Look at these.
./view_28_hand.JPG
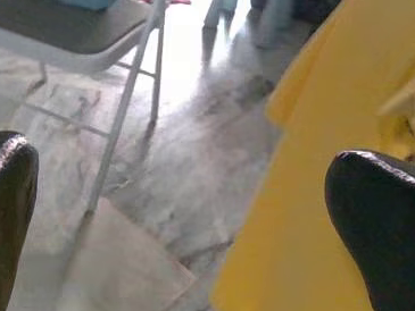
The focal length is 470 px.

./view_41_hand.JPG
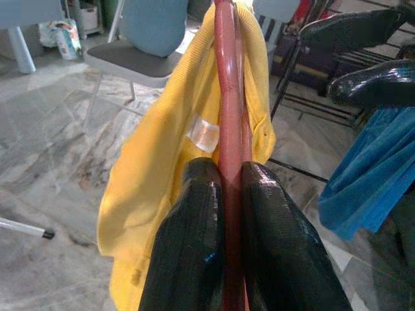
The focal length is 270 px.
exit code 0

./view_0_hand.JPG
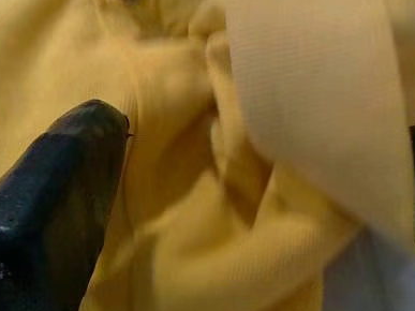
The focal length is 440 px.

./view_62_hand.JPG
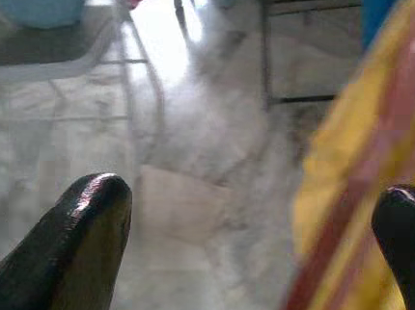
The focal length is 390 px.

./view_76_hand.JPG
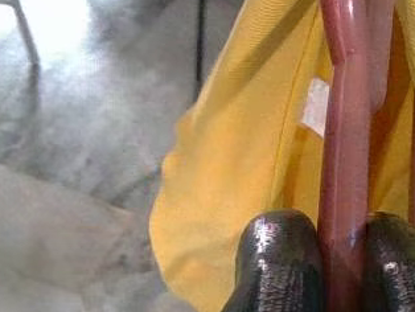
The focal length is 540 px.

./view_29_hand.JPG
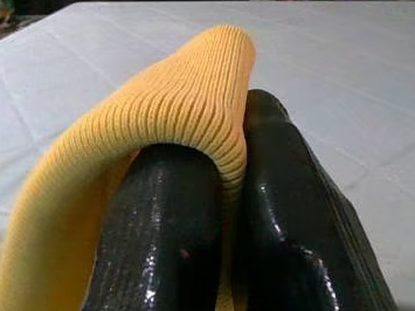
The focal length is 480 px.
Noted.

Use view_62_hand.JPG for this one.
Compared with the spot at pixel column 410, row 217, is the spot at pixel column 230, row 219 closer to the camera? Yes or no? No.
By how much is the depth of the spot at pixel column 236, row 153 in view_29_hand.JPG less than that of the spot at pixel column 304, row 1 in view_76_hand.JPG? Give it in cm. 7.1 cm.
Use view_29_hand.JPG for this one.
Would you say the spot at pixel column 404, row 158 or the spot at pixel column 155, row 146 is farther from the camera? The spot at pixel column 404, row 158.
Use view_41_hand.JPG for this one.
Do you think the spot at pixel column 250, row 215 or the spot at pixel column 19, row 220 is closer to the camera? The spot at pixel column 250, row 215.
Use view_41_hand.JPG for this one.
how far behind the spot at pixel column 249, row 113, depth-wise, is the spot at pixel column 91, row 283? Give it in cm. 65.6 cm.
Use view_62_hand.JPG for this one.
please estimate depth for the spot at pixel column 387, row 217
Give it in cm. 9.3 cm.
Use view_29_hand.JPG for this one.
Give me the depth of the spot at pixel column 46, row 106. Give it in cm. 47.0 cm.
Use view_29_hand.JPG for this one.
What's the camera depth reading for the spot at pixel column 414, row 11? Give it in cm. 87.0 cm.
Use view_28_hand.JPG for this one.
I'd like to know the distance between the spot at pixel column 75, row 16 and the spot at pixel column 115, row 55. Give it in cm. 14.3 cm.
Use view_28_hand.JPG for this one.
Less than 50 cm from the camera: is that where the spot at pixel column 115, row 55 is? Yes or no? No.
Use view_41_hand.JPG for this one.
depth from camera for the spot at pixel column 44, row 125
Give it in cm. 121.7 cm.
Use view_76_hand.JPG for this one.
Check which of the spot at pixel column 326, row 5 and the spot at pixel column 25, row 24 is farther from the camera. The spot at pixel column 25, row 24.
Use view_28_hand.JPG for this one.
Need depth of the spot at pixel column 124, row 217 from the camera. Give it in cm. 110.4 cm.
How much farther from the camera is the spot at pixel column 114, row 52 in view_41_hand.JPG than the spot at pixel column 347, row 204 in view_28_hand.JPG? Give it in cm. 94.8 cm.
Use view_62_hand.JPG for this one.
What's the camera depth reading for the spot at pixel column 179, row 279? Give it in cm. 95.2 cm.
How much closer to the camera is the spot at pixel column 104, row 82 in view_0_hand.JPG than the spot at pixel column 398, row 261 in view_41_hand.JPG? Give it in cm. 93.9 cm.
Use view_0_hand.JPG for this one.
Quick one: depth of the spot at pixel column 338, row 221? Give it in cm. 9.8 cm.
